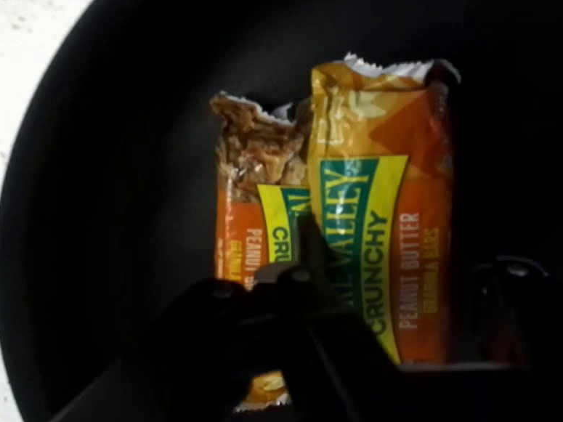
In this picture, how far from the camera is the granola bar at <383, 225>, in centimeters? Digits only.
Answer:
14.9
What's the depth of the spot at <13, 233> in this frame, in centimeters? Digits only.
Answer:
15.6
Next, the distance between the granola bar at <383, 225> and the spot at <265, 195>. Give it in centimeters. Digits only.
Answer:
4.8
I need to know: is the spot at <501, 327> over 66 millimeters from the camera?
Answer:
yes
